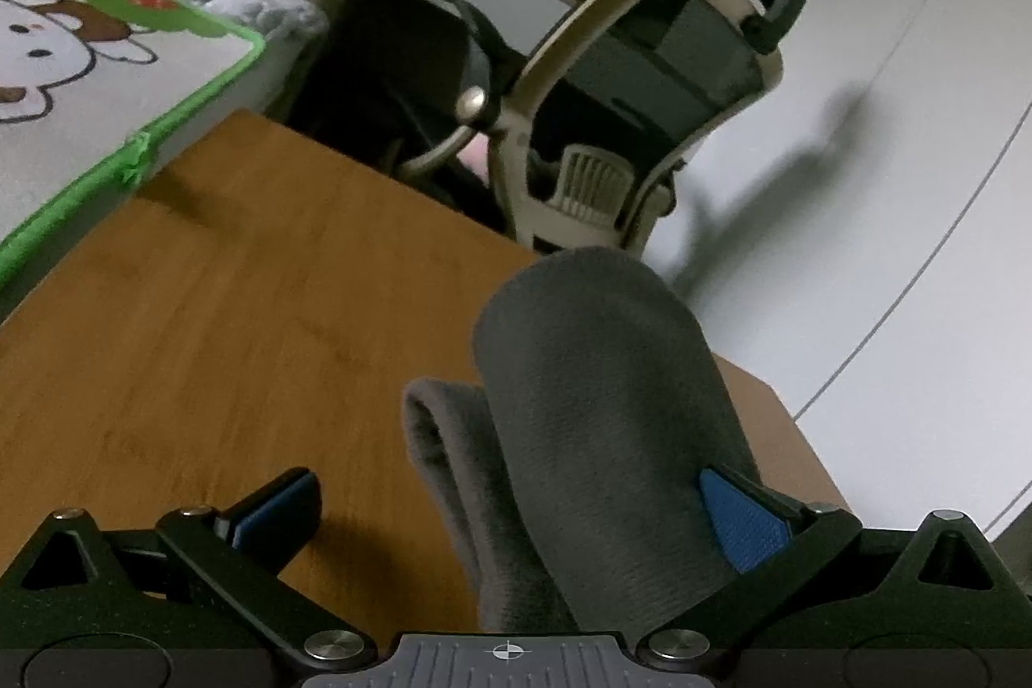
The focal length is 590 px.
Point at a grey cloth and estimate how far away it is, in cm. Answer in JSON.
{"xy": [562, 471], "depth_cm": 15.0}
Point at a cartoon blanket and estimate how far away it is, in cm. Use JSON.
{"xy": [36, 73], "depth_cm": 21.7}
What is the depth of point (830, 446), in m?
0.821
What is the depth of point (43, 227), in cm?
15.8
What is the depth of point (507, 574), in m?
0.146
